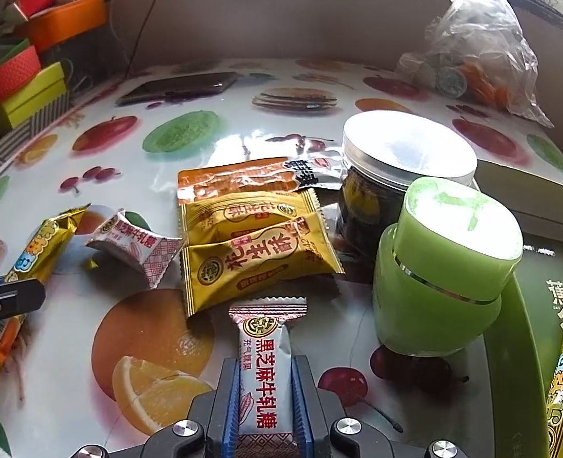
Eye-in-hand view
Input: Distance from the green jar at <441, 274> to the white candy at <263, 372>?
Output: approx. 7.0 cm
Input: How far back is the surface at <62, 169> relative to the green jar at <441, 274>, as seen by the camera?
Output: approx. 18.0 cm
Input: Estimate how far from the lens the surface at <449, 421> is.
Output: approx. 10.0 cm
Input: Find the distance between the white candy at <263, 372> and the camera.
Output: approx. 10.2 cm
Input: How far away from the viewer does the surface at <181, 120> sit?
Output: approx. 31.4 cm
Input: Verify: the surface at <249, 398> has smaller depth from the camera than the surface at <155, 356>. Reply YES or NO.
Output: YES
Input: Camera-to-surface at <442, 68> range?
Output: approx. 37.6 cm
